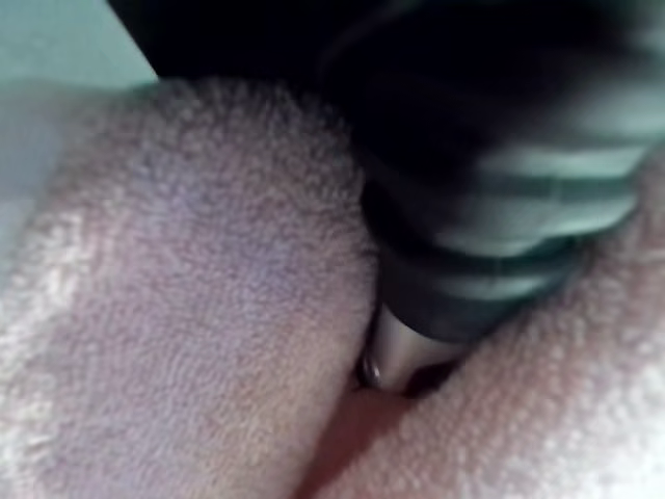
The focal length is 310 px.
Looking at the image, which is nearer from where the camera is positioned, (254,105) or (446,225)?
(446,225)

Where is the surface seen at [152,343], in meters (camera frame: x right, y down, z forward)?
(-0.061, 0.027, 0.103)

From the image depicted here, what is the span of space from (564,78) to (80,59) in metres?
0.145

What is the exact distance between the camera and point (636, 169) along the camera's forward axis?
0.069 meters

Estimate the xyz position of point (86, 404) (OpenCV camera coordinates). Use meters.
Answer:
(-0.081, 0.046, 0.101)

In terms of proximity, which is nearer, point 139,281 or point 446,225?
point 446,225

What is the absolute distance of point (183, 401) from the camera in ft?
0.338

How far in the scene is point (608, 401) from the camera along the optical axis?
0.264ft

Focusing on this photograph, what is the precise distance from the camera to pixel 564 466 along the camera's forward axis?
0.083 m

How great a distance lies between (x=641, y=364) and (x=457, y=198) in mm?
61

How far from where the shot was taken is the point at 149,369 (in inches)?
4.01

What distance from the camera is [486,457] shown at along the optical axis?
3.60 inches

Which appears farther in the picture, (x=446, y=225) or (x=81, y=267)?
(x=81, y=267)

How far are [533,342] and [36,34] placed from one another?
192 mm

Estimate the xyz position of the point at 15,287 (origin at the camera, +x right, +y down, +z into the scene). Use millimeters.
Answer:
(-100, 8, 97)

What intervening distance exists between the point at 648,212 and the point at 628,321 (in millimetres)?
28

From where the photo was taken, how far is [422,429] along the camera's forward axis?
0.100 metres

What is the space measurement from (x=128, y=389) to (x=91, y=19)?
0.413 ft

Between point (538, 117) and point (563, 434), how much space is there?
80 mm

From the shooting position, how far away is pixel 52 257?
0.323ft

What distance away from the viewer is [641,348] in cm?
7.6
